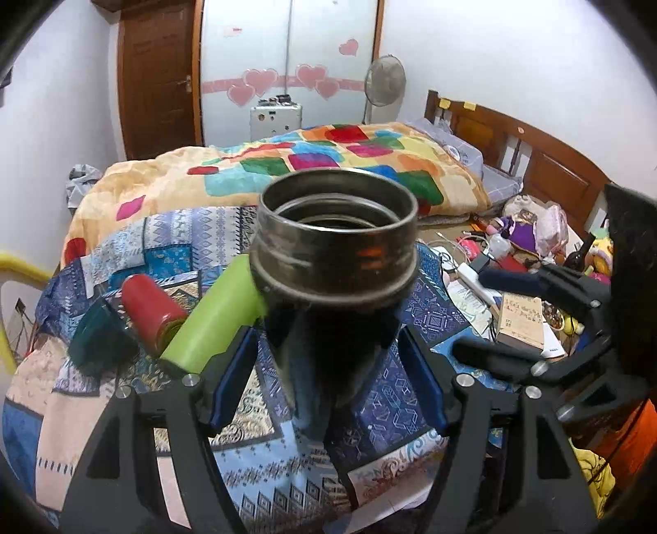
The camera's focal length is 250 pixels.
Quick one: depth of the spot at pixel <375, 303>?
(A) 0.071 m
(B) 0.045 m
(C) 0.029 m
(A)
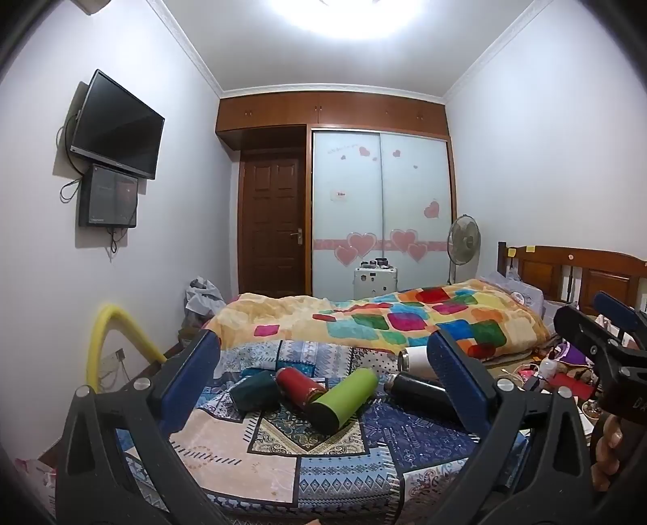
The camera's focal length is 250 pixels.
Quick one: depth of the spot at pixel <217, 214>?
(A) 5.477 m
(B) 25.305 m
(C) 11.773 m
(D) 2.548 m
(D)
